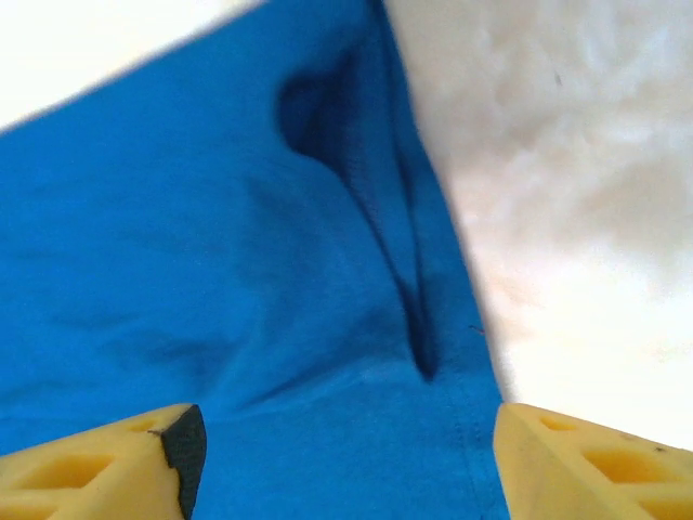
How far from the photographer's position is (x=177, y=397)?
191mm

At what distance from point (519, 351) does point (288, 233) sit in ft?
0.30

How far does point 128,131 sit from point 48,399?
147mm

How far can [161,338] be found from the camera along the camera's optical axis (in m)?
0.19

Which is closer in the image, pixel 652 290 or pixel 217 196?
pixel 652 290

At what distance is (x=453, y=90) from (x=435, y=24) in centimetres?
2.3

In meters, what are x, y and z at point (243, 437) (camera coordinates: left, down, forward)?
(0.045, 0.075, 0.185)

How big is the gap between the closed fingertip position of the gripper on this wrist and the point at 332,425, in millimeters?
82

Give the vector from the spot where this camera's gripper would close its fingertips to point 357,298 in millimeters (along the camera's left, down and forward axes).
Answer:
(-3, -23, 60)

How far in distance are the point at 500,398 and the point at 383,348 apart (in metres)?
0.04

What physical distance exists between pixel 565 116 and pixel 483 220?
1.60 inches

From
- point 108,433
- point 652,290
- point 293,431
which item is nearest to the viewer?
point 108,433

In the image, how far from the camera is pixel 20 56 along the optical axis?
211mm

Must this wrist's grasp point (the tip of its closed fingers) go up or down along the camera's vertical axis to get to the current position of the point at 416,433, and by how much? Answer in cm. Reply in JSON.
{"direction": "down", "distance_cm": 2.7}

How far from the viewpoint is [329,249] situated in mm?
155

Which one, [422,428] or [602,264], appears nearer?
[602,264]

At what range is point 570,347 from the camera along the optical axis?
0.14m

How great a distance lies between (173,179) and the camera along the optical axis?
0.18 meters

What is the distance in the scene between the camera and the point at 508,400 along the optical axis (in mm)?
148

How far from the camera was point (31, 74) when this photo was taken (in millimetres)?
210

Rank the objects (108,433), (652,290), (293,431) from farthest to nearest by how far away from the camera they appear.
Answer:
(293,431)
(652,290)
(108,433)

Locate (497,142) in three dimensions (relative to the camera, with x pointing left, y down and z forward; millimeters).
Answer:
(-50, -40, 141)

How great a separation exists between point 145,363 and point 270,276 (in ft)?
0.27

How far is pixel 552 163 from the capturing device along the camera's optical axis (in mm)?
136

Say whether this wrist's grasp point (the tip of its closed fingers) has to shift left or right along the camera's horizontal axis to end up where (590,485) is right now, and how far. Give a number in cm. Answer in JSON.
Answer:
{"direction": "right", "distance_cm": 3.4}

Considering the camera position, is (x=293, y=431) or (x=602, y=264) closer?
(x=602, y=264)

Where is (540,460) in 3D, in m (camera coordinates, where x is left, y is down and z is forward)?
(-0.034, 0.034, 0.073)
